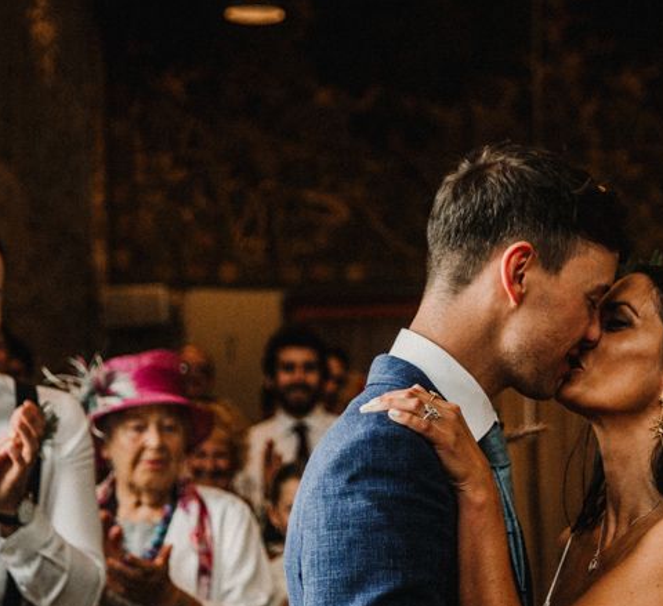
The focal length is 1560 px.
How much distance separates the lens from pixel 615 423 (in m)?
2.37

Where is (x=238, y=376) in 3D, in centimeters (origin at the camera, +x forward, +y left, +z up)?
(1113, 67, -52)

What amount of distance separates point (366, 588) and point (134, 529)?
2380mm

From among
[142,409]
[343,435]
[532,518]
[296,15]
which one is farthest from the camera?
[296,15]

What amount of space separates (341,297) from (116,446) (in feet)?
23.4

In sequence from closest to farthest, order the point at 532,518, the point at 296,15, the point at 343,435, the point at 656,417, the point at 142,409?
1. the point at 343,435
2. the point at 656,417
3. the point at 532,518
4. the point at 142,409
5. the point at 296,15

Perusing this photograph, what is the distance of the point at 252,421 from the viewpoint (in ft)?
37.3

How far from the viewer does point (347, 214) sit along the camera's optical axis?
11.3 m

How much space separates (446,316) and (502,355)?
3.4 inches

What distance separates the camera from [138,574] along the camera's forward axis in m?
3.56

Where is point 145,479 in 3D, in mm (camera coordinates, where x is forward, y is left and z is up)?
(4108, 489, -466)

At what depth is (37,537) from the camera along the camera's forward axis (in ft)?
9.77

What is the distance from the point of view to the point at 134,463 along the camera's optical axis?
4140 millimetres

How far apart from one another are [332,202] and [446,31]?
1.47 metres

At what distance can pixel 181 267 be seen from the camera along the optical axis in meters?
11.2

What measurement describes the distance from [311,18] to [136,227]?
195 centimetres

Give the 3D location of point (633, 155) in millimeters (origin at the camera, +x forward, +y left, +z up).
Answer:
(11278, -2182, 1068)

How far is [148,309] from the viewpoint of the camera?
1072 cm

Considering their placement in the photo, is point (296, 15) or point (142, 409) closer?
point (142, 409)

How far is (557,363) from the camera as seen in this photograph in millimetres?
2044

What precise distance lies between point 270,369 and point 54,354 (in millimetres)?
2303

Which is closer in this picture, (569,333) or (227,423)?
(569,333)

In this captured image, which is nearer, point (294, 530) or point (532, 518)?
point (294, 530)
